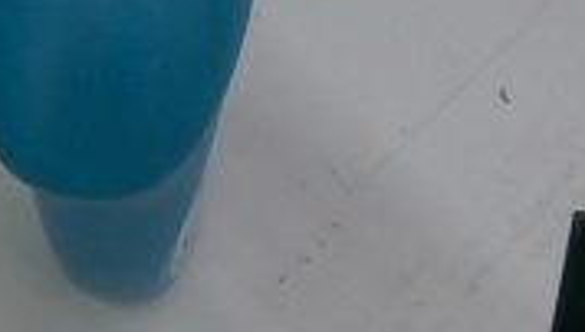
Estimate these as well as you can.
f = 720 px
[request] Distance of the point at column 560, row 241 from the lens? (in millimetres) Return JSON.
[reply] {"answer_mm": 295}
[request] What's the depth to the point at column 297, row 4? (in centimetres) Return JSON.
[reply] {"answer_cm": 31}
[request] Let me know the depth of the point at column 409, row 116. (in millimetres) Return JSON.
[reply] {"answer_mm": 302}
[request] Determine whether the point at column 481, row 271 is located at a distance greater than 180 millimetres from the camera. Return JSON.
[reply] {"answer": true}
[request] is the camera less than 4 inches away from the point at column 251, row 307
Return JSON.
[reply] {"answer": false}
